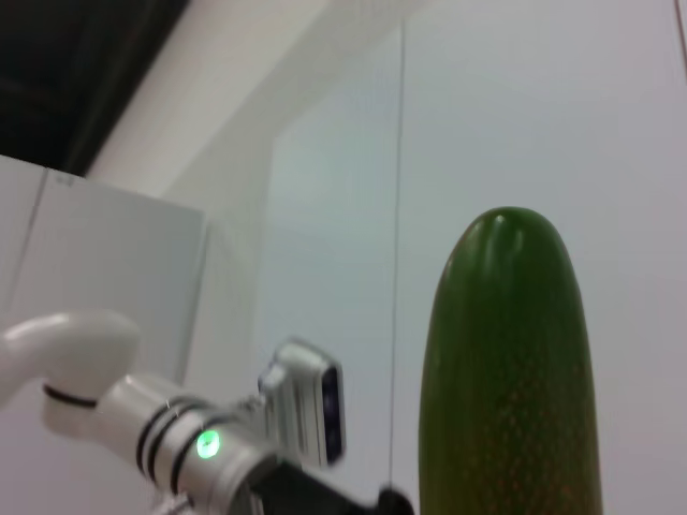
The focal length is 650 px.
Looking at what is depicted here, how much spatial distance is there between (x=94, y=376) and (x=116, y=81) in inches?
82.38

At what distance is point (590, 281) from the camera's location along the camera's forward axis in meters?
0.514

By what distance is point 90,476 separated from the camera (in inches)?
45.58

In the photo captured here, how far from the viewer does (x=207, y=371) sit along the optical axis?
44.57 inches

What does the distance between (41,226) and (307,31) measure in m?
0.635

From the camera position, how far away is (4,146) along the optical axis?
384.7cm

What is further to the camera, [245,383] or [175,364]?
[175,364]

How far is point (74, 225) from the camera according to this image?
1.288 metres

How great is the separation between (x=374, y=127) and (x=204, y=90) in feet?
2.802

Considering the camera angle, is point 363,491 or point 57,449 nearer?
point 363,491

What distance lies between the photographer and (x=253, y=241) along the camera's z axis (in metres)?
1.101

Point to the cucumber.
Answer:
(505,377)

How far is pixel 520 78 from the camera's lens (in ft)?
2.054

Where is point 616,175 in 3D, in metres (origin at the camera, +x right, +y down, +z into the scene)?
(0.208, -0.066, 0.513)

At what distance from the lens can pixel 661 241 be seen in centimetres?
47.1

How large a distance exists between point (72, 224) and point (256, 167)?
0.407 meters

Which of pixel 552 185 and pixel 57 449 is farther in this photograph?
pixel 57 449

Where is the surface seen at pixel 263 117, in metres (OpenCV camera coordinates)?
(-0.160, -0.261, 1.193)
